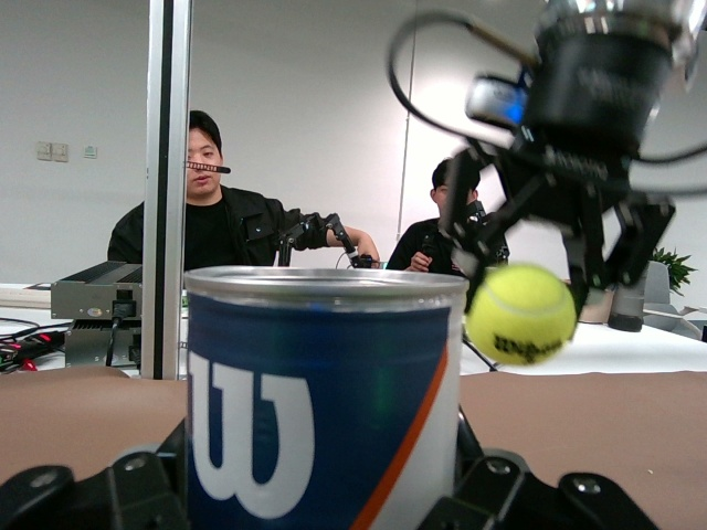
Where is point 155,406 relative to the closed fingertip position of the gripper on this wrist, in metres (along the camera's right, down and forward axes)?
(-0.203, 0.083, 0.286)

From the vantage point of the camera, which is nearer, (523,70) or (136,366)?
(523,70)

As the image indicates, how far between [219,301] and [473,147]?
0.22 metres

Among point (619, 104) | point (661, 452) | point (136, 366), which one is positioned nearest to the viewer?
point (619, 104)

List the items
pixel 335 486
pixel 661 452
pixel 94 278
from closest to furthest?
pixel 335 486 → pixel 661 452 → pixel 94 278

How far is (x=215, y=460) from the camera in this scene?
0.10 m

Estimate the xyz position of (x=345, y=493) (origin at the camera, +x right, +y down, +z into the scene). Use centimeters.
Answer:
(-0.2, 4.7, 8.9)

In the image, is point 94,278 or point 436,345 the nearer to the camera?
point 436,345

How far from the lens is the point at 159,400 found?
0.46 metres

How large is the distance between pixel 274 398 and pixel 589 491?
0.07 meters

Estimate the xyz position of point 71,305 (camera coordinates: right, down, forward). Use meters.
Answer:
(-0.397, 0.050, 0.589)

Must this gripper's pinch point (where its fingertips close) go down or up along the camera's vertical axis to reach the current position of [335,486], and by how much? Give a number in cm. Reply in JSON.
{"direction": "up", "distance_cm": 1.7}

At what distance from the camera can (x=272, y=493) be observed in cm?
8.8

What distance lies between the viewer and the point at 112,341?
58.2cm

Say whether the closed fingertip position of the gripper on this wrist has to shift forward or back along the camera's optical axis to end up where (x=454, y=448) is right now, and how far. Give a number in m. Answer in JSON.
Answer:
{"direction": "back", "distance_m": 0.053}

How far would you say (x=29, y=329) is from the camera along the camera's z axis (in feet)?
2.36

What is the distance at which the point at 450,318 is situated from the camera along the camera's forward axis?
3.90 inches

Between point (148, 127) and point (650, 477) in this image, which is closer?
point (650, 477)

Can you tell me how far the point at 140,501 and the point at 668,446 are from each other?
1.901ft

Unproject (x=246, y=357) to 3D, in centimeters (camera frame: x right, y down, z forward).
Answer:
(-2.3, 1.8, 8.8)

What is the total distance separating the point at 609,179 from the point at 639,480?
0.32m

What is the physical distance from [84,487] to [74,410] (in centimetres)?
41.0

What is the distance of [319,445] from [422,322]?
3.3 cm

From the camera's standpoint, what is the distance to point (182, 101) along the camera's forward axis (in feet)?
1.60

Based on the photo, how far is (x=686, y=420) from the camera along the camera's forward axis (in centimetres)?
55.8

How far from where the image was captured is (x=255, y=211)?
4.707 feet

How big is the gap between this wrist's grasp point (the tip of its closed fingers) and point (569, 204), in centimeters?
19.4
